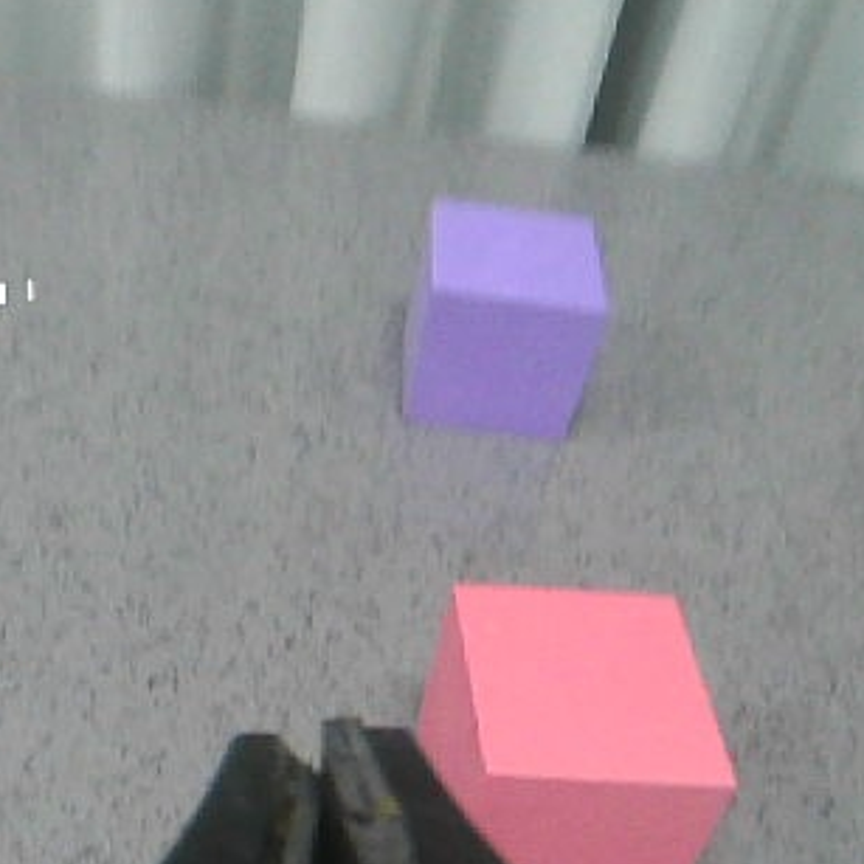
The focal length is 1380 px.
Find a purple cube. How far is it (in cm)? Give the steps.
Location: (510, 316)
Opposite edges: (496, 429), (522, 208)
Size in pixels = √((522 - 496)² + (429 - 208)²) = 223 px
Actual size ≈ 8.1 cm
Distance from the camera = focal length · actual size / size in pixels = 1380 · 8.1 / 223 = 50.1 cm
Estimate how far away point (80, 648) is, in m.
0.403
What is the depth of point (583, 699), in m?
0.333
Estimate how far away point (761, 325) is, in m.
0.577
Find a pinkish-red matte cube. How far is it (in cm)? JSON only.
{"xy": [572, 738], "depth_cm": 32.3}
